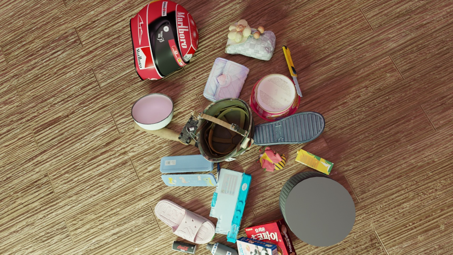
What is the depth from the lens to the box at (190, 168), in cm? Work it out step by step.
Edge pixels: (159, 168), (213, 168)
True size across the view ≈ 18.8 cm
Size in pixels = 213 - 159 = 54 px
Focal length ≈ 320 px
Depth = focal length * true size / size in pixels = 320 * 18.8 / 54 = 111.4 cm
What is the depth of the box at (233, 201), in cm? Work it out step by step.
Edge pixels: (243, 172), (227, 241)
True size across the view ≈ 23.9 cm
Size in pixels = sqrt((243 - 227)^2 + (241 - 172)^2) = 71 px
Depth = focal length * true size / size in pixels = 320 * 23.9 / 71 = 107.7 cm
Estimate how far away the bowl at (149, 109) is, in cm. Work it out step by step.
Edge pixels: (131, 112), (173, 112)
True size across the view ≈ 15.4 cm
Size in pixels = 173 - 131 = 42 px
Depth = focal length * true size / size in pixels = 320 * 15.4 / 42 = 117.3 cm
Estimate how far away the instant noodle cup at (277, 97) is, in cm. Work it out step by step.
Edge pixels: (249, 98), (300, 97)
True size across the view ≈ 17.7 cm
Size in pixels = sqrt((300 - 249)^2 + (98 - 97)^2) = 51 px
Depth = focal length * true size / size in pixels = 320 * 17.7 / 51 = 111.1 cm
